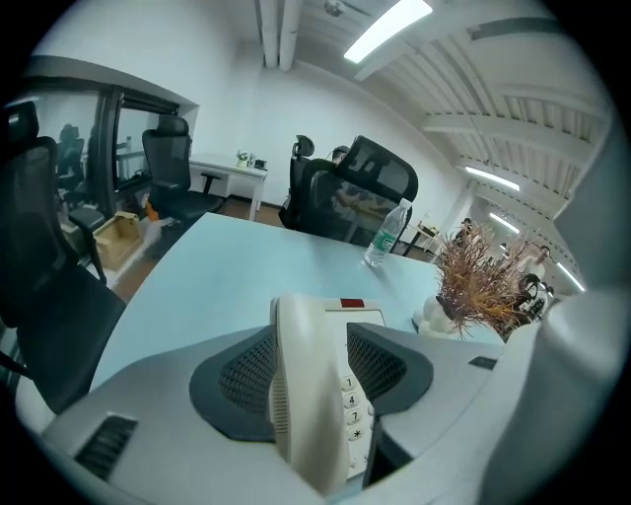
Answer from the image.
Give the 3D distance separating the surface at column 431, row 188 and the surface at column 380, row 124. Answer in a sentence.
It comes to 1.96 m.
Along the viewing direction, how far away is the surface at column 314, row 223? Tell me briefly.
Depth: 0.53 m.
Find the distance between the surface at column 376, row 303 and the camera. Tell me briefly.
0.21 m.
